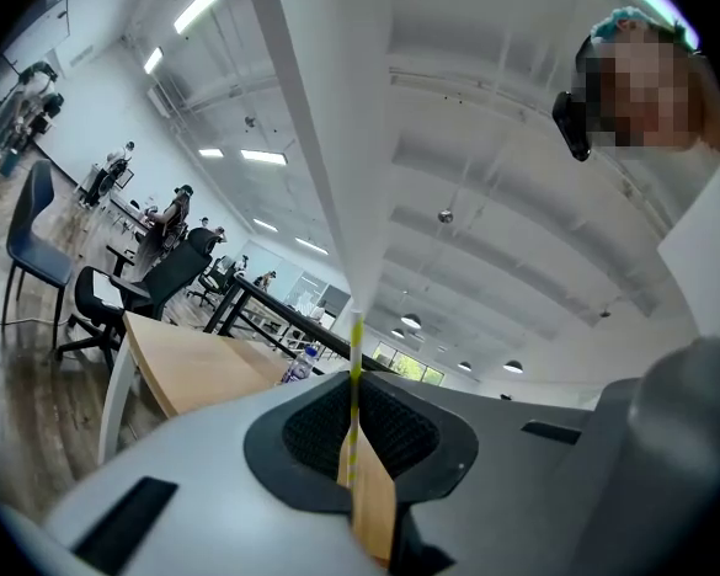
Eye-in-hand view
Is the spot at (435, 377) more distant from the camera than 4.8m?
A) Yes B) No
A
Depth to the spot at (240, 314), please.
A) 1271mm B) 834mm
A
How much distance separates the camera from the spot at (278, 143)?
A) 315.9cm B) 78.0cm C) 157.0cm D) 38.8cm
A
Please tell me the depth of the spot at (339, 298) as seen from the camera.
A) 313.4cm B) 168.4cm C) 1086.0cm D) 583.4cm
D
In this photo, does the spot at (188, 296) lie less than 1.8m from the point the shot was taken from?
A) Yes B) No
B
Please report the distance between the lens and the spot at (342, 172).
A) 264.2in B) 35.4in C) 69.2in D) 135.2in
C
